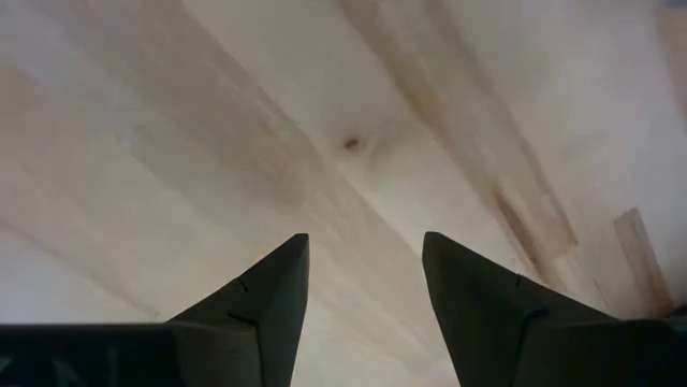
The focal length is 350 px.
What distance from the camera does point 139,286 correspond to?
0.133 m

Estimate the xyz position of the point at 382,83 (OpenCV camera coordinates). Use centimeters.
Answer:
(1.3, -3.6, 11.2)

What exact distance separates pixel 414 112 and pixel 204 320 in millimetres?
91

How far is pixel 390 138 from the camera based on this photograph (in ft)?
0.398

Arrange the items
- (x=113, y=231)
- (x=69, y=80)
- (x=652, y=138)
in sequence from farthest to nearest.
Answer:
(x=652, y=138) > (x=113, y=231) > (x=69, y=80)

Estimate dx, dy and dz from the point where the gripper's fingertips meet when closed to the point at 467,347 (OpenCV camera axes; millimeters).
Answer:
(19, 17, -28)

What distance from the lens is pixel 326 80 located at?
10.9cm

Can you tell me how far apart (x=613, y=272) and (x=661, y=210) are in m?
0.038

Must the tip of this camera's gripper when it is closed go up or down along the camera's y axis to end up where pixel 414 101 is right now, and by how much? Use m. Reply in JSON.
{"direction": "up", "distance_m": 0.049}

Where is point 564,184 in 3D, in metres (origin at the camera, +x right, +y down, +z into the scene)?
(0.092, -0.004, 0.144)

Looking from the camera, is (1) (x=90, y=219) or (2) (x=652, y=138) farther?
(2) (x=652, y=138)

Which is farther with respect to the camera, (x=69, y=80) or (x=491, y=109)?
(x=491, y=109)

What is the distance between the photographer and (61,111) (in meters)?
0.100

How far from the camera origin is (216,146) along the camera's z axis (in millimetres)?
113

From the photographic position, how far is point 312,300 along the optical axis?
15.1 centimetres

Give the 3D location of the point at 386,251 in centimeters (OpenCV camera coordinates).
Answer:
(1.8, 2.3, 14.5)

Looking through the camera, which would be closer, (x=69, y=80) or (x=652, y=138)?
(x=69, y=80)

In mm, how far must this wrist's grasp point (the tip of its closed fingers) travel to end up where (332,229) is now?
30

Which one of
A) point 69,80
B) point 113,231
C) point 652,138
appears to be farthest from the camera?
point 652,138

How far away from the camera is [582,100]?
0.417ft

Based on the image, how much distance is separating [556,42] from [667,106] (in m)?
0.061

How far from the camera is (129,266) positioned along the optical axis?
5.03 inches

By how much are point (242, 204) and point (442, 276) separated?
0.072 metres

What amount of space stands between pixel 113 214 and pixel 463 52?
5.03 inches

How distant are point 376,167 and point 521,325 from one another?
7.5cm

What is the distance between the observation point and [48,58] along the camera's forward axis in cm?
9.4

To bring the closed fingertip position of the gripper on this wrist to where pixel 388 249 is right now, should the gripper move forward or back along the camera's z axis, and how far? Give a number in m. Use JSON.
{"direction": "forward", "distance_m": 0.036}
